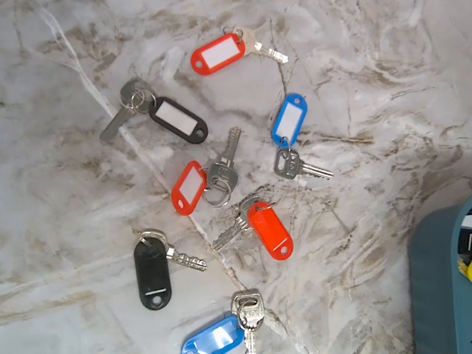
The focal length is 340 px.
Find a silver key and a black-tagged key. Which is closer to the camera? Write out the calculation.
Silver key: at (289, 165), depth ≈ 28.9 cm
Black-tagged key: at (149, 252), depth ≈ 24.9 cm
Comparison: 24.9 < 28.9
Closer: black-tagged key
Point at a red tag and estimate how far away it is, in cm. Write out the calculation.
Pixel: (214, 56)
Opposite edges: (193, 67), (243, 41)
Apparent span = sqrt((243 - 193)^2 + (67 - 41)^2) = 56 px
Actual span ≈ 4.8 cm
Distance from the camera = focal length * actual span / apparent span = 340 * 4.8 / 56 = 29.1 cm
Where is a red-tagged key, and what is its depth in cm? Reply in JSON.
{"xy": [189, 186], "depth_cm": 24.8}
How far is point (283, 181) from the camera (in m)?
0.29
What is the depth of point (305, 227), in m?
0.29
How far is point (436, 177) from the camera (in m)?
0.33
